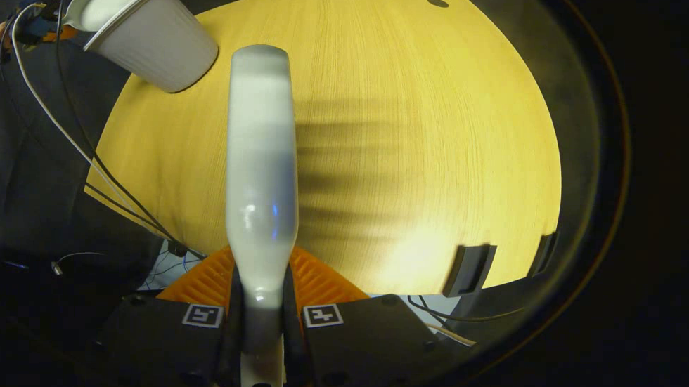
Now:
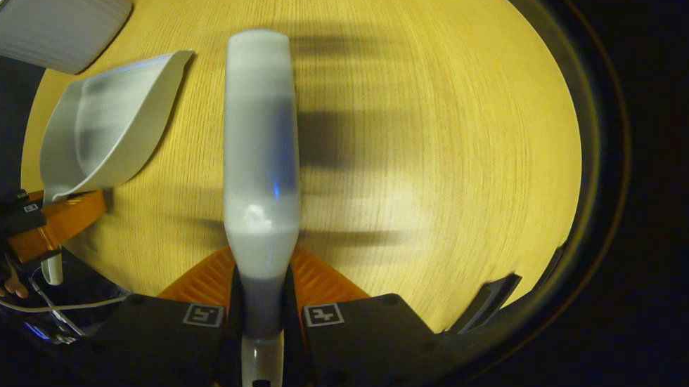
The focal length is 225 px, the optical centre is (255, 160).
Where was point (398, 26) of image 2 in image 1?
[389, 85]
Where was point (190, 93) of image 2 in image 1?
hidden
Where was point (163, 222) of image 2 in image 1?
hidden
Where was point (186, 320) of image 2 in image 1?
on the gripper
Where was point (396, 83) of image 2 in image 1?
[381, 118]
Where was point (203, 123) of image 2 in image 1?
hidden
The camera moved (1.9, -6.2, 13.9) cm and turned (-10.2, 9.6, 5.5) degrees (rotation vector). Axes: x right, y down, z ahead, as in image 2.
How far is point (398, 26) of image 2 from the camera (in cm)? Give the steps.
Match in image 1: (389, 85)
Lens distortion: too large to triangulate
Depth by eye ≈ 11.4 cm
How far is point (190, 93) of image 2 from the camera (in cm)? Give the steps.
Match in image 1: hidden, so can't triangulate
Depth by eye ≈ 16.0 cm
